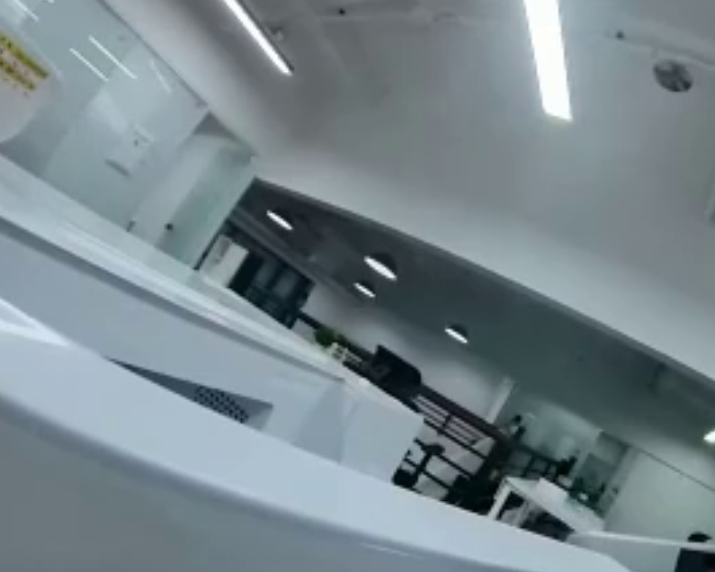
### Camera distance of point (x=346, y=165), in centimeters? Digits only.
503.3

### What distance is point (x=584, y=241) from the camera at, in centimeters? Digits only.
312.6

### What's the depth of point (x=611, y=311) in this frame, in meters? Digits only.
2.782

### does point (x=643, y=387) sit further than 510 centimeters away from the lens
nope

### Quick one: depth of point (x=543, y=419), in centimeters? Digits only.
414.3

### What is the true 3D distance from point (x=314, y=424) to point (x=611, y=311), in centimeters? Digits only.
316.4

